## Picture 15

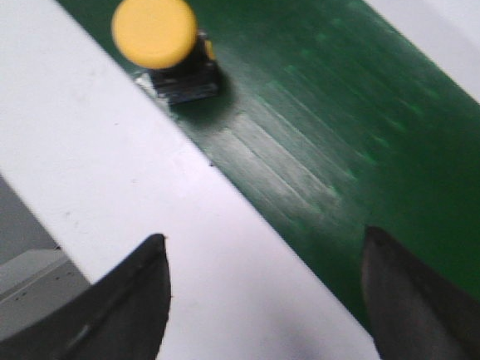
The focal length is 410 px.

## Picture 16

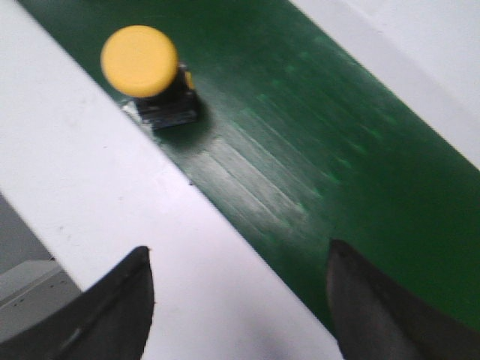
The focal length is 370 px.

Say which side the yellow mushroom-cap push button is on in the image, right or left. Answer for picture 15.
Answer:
left
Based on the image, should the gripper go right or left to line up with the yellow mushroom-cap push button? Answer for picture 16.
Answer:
left
